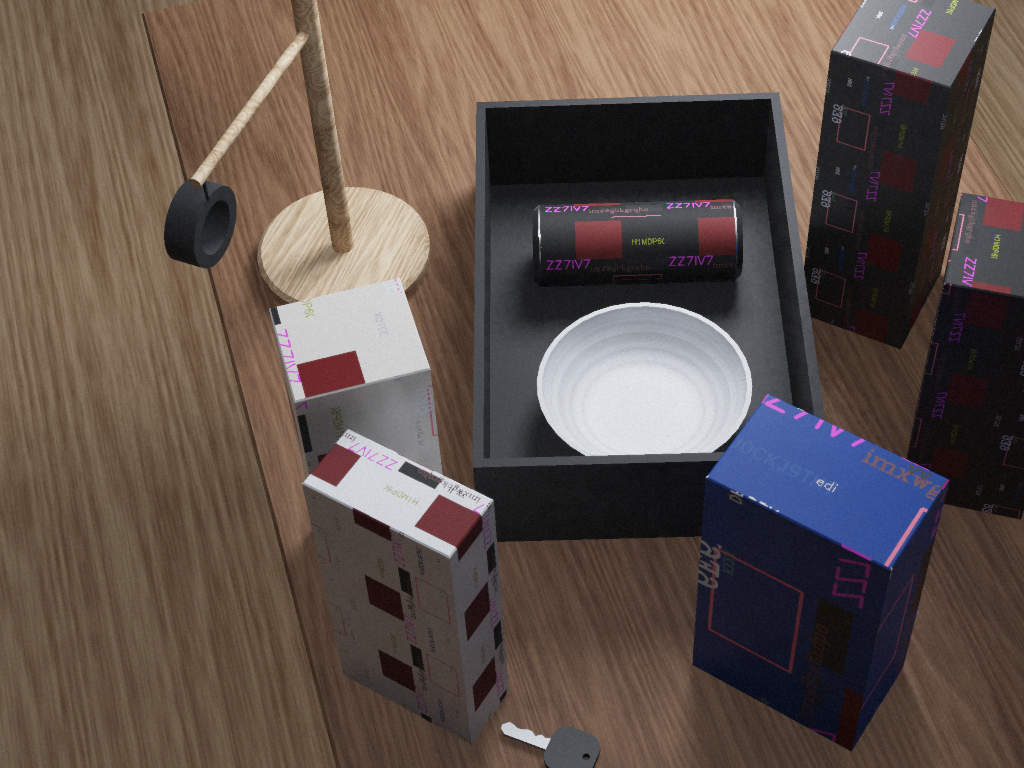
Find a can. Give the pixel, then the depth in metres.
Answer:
(637, 243), 1.179 metres

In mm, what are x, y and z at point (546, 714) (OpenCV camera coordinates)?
(19, 183, 1026)

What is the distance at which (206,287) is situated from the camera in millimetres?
2147

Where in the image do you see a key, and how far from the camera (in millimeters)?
(559, 746), 1009 millimeters

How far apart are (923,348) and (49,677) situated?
1.018 metres

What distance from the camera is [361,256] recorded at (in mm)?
1229

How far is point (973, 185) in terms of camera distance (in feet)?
4.157

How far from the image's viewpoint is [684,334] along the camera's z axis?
1166 millimetres

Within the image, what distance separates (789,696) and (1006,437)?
0.192 metres

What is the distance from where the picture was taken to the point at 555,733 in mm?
1014

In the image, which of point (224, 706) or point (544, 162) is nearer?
point (544, 162)

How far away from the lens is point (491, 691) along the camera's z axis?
100.8 cm

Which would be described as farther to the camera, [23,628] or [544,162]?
[23,628]

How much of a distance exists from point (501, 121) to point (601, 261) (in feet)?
0.417

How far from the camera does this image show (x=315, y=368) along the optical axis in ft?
3.051

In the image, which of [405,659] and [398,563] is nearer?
[398,563]

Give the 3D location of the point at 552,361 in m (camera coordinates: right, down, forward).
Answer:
(0.025, -0.014, 1.147)

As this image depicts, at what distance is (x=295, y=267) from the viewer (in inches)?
48.22

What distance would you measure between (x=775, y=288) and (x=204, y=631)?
2.824 feet
